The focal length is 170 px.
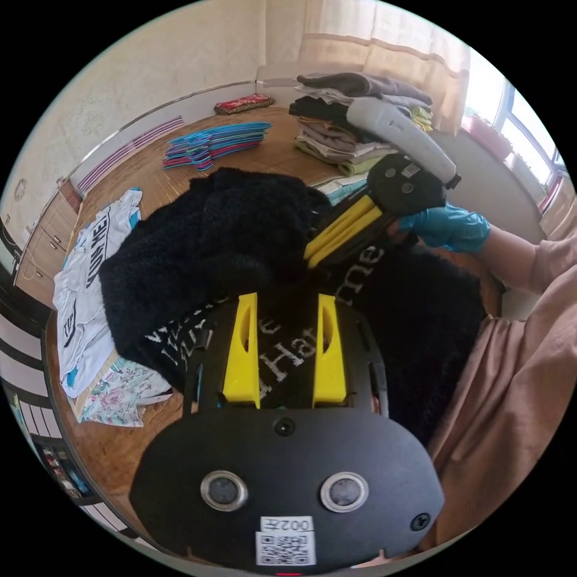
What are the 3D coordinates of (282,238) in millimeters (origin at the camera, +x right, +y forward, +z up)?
(-17, 308, 102)

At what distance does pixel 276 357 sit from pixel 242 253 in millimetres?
186

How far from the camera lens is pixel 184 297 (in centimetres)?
26.9

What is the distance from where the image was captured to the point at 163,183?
48.9 centimetres

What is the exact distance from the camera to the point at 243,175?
0.38 meters

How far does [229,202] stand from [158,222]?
8.77 inches

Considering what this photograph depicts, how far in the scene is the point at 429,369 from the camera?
5.50 inches

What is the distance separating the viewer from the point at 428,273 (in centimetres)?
19.0

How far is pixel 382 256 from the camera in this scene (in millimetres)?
229

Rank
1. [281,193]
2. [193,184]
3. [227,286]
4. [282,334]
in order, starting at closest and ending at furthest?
1. [282,334]
2. [227,286]
3. [281,193]
4. [193,184]

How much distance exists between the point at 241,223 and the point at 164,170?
0.73 meters

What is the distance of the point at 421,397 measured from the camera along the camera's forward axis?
131 millimetres

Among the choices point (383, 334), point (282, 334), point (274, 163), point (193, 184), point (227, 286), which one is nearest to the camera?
point (383, 334)

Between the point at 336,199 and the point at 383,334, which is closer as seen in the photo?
the point at 383,334

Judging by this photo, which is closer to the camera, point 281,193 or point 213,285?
point 213,285

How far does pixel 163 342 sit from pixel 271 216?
0.34m

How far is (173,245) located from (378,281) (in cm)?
37.6

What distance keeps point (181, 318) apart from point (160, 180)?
2.311 ft

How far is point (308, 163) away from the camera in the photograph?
51.3 centimetres

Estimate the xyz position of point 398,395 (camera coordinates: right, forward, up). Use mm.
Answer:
(116, 142, -110)

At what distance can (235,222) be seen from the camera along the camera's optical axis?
0.29m

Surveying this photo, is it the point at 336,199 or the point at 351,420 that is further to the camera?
the point at 336,199

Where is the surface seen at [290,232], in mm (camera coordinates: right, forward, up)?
(-1, 315, 118)
